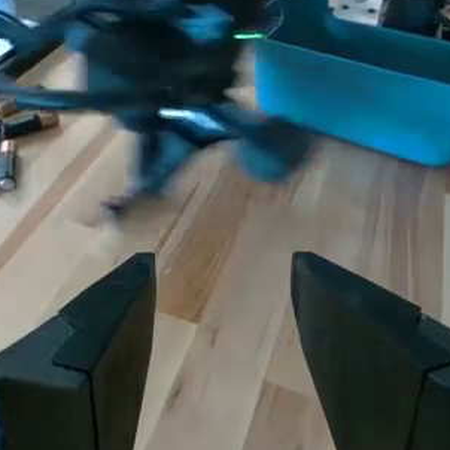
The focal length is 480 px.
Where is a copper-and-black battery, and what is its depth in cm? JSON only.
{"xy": [36, 121], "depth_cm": 41.9}
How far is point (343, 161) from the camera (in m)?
0.392
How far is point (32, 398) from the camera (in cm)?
4.1
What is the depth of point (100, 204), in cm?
35.8
